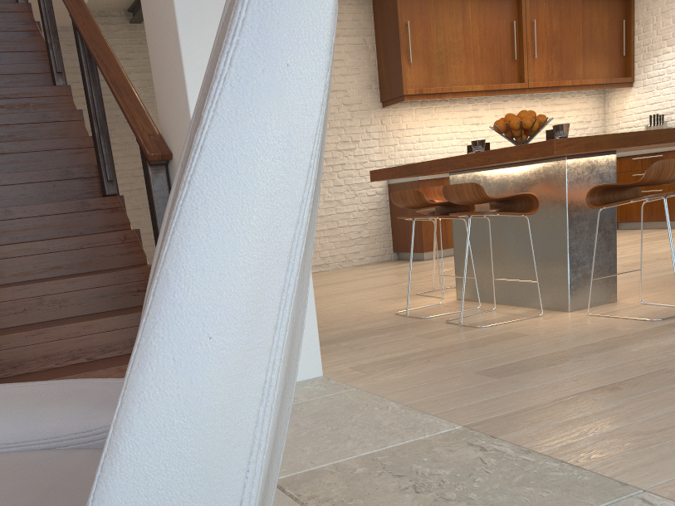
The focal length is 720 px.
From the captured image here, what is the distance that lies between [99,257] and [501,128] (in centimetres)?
245

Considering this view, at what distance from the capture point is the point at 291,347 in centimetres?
72

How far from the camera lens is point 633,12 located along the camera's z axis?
9465mm

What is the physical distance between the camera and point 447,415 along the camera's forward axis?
2.47m

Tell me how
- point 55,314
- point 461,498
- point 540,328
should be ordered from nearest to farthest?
point 461,498
point 55,314
point 540,328

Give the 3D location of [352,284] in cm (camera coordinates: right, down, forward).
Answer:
(13, 29, 656)

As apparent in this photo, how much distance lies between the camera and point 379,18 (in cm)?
820

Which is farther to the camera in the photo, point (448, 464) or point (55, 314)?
point (55, 314)

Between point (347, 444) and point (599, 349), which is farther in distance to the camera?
point (599, 349)

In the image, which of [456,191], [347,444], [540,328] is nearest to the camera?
[347,444]

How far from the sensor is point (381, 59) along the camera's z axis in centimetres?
825

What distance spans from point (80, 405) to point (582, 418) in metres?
1.68

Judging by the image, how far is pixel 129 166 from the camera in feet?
12.2

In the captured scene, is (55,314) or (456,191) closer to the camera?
(55,314)

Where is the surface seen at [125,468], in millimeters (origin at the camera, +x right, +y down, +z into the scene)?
(-188, 188, 612)

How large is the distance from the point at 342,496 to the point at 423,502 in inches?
8.8

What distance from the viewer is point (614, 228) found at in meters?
4.28

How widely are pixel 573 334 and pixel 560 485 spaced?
6.11 ft

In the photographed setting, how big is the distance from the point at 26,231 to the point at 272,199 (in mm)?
3579

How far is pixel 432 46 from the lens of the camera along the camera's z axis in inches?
321

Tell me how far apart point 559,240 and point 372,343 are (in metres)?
1.21

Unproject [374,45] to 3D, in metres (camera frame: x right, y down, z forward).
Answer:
(0.38, -2.17, 8.32)

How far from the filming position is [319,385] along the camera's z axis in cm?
307
